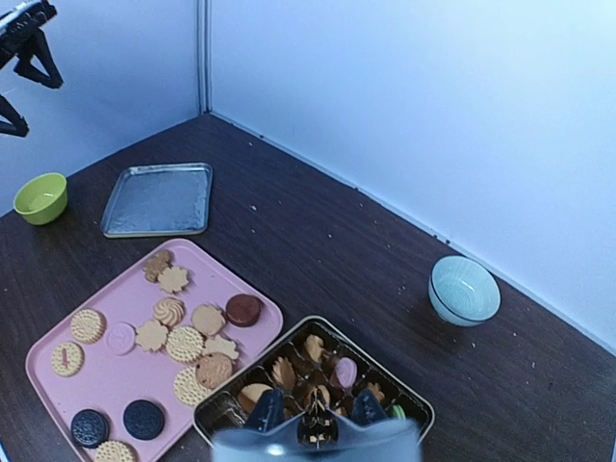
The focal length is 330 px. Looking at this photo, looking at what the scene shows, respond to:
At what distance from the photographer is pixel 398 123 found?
53.2 cm

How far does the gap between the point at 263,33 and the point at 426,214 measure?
1.634 feet

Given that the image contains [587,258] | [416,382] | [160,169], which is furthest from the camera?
[160,169]

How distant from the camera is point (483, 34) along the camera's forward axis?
1.197 ft

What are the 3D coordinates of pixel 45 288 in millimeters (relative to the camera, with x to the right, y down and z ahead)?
(-399, 89, 370)

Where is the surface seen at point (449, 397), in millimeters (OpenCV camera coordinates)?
(172, 212, 349)

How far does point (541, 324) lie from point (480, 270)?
167 millimetres

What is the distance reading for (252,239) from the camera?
0.501 meters

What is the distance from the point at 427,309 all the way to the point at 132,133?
2.429 ft

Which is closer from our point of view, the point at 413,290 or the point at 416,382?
the point at 416,382

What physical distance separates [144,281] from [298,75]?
1.557ft

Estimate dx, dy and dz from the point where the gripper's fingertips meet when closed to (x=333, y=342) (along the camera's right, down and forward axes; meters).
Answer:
(0.021, 0.070, 0.252)

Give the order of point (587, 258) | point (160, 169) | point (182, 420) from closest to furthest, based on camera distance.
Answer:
point (182, 420) < point (587, 258) < point (160, 169)

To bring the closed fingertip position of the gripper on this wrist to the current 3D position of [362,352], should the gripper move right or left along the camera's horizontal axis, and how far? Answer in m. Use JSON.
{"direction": "right", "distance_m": 0.051}

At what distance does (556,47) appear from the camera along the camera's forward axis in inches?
12.08

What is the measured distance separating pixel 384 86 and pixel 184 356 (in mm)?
504

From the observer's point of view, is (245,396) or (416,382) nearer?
(245,396)

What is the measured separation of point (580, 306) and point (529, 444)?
290mm

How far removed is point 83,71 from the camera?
50.5 cm

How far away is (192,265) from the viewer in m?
0.444

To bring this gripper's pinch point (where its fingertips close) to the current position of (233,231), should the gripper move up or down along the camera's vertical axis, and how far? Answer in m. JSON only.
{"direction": "up", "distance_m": 0.050}

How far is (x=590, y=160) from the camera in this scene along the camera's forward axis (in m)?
0.347

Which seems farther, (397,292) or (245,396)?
(397,292)

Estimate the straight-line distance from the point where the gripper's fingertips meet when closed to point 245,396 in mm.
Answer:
248

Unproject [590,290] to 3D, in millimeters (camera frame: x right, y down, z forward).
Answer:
(489, 108, 423)

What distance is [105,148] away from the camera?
64.5 cm

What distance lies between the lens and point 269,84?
665mm
